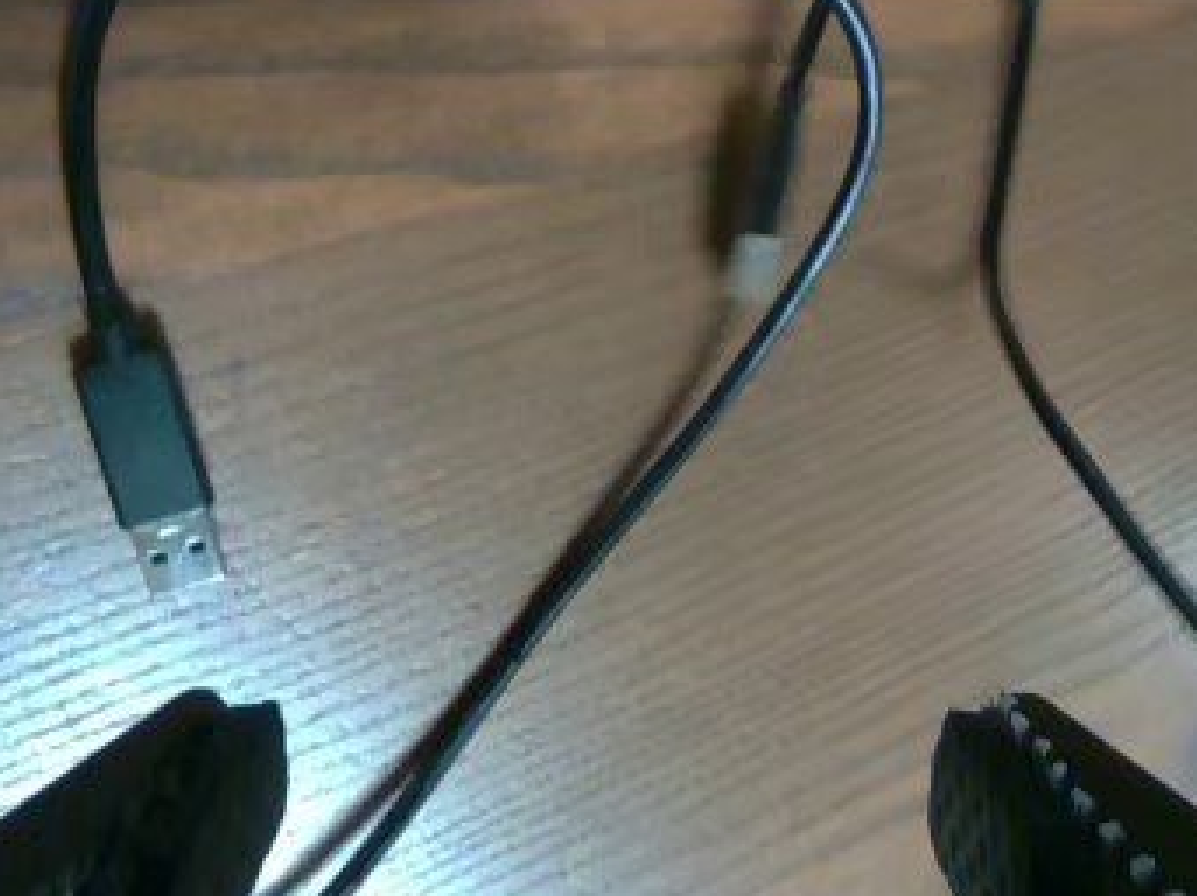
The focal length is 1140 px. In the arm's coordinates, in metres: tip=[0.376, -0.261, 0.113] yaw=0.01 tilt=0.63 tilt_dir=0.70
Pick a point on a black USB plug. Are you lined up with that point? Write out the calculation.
Black USB plug: at (127, 372)
Spot straight below the gripper: (273, 505)
Error right in the picture ≈ -0.024 m
Error up in the picture ≈ 0.024 m
Picture right, in the arm's axes = (cos(yaw), sin(yaw)) = (cos(0.01), sin(0.01)) = (1.000, 0.010)
Picture up, in the arm's axes = (-sin(yaw), cos(yaw)) = (-0.010, 1.000)
Move = error right × picture right + error up × picture up = -0.024 × (1.000, 0.010) + 0.024 × (-0.010, 1.000) = (-0.024, 0.024) m
New position = tip + move = (0.376, -0.261) + (-0.024, 0.024) = (0.352, -0.237) m
Length of the move = √((-0.024)² + 0.024²) = 0.034 m
Lined up (within 0.02 m)? 0.034 ≥ 0.02, so no
